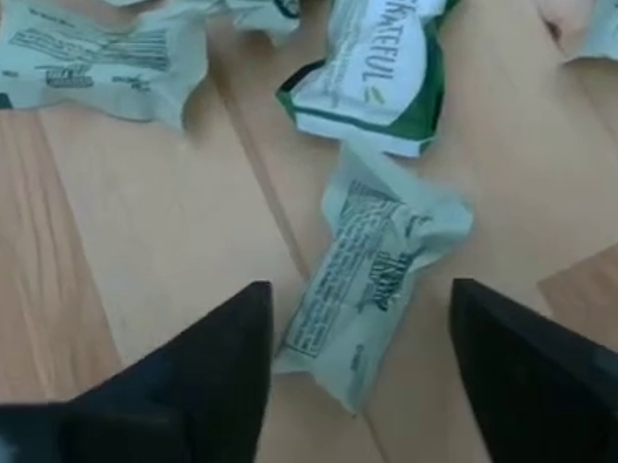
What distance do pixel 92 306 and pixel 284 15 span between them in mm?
79

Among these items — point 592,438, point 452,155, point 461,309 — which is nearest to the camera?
point 592,438

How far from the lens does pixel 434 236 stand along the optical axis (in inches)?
4.26

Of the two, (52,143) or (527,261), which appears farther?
(52,143)

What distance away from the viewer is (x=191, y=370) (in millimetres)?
68

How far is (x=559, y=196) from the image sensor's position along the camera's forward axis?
11.4 cm

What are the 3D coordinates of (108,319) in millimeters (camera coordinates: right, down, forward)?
(-45, 20, 121)

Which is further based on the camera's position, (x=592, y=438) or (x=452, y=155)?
(x=452, y=155)

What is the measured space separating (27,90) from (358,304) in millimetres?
98

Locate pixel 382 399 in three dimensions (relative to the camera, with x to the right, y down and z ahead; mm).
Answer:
(15, 34, 110)

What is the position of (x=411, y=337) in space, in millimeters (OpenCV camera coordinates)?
(21, 22, 112)

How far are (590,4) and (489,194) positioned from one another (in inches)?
2.09

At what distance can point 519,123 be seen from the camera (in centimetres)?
11.8

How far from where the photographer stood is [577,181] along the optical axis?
114mm

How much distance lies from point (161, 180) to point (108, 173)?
0.045 ft

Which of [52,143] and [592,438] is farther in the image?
[52,143]

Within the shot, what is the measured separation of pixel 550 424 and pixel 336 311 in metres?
0.048

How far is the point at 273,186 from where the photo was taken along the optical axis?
0.123m

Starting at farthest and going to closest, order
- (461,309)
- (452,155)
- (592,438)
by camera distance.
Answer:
(452,155), (461,309), (592,438)

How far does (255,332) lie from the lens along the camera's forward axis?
3.38 inches

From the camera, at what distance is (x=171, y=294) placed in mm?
121

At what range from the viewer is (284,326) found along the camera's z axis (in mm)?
116

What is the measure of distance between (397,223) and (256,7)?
60 mm
